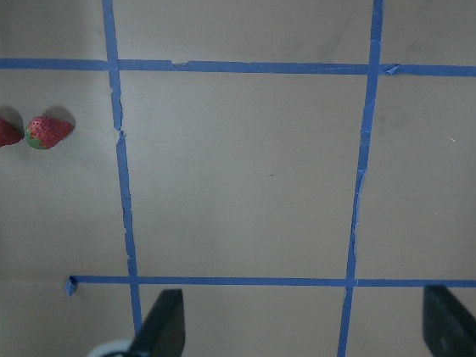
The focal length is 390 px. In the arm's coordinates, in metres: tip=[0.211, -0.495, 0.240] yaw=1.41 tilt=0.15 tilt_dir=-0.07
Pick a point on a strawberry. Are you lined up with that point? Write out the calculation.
Strawberry: at (46, 131)
Where the gripper would land: (281, 151)
Gap right in the image ~ -0.215 m
Gap up in the image ~ 0.032 m
Image right, in the arm's axes = (cos(yaw), sin(yaw)) = (cos(1.41), sin(1.41)) = (0.160, 0.987)
Image up, in the arm's axes = (-sin(yaw), cos(yaw)) = (-0.987, 0.160)
Move = gap right * image right + gap up * image up = -0.215 * (0.160, 0.987) + 0.032 * (-0.987, 0.160) = (-0.066, -0.207) m
Goal = tip + move = (0.211, -0.495) + (-0.066, -0.207) = (0.145, -0.702) m
Distance to move = sqrt((-0.066)**2 + (-0.207)**2) = 0.217 m
Lined up (within 0.02 m)? 0.217 >= 0.02, so no
